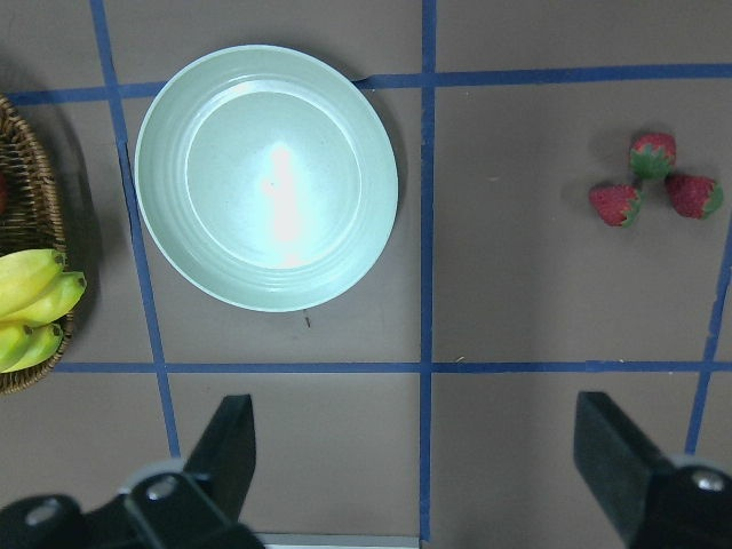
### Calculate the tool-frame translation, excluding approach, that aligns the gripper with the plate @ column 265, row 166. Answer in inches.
Left: 4.0in, up: 2.6in

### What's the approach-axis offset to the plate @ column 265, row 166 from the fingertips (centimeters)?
Roughly 26.8cm

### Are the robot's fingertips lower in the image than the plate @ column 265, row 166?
Yes

